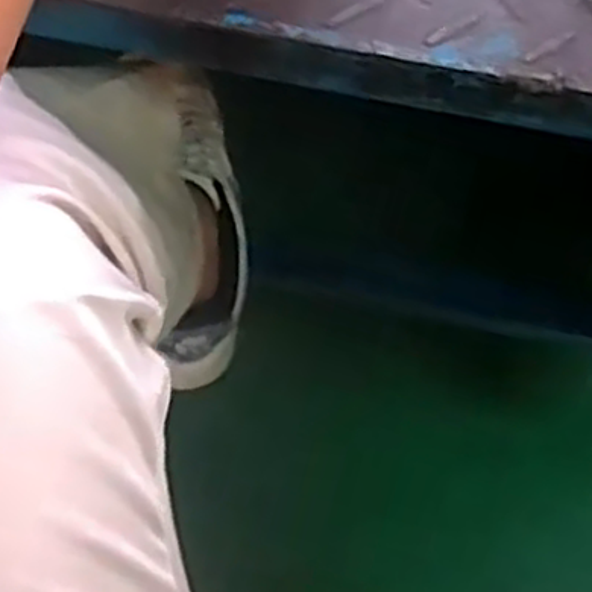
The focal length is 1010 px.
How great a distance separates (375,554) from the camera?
1020mm

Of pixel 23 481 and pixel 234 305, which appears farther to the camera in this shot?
pixel 234 305

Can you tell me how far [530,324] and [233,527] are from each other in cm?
35.5

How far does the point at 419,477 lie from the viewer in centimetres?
102.5

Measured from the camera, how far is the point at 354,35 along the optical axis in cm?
39.6

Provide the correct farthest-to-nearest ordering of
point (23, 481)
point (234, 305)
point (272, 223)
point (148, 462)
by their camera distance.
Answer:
point (272, 223) > point (234, 305) > point (148, 462) > point (23, 481)

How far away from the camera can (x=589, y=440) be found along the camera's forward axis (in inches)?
39.24

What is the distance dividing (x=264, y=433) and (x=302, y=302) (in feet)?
0.436

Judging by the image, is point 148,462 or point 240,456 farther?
point 240,456

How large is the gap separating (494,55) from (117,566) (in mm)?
235

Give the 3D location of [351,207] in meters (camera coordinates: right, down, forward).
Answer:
(0.055, -0.087, 0.979)

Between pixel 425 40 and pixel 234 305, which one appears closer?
pixel 425 40

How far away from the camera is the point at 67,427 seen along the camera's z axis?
32.5 centimetres

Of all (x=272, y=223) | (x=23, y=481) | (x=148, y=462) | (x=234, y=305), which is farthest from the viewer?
(x=272, y=223)

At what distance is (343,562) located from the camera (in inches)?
39.96

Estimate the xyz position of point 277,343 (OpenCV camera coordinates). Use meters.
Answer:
(-0.017, 0.046, 0.996)

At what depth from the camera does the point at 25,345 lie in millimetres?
309

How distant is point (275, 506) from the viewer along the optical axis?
100.9 cm

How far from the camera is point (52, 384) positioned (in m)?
0.318

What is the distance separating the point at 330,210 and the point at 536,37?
1.928ft

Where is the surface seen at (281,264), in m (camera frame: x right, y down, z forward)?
(-0.013, -0.031, 0.979)

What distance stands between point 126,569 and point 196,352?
0.388m

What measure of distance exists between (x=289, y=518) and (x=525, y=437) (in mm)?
250
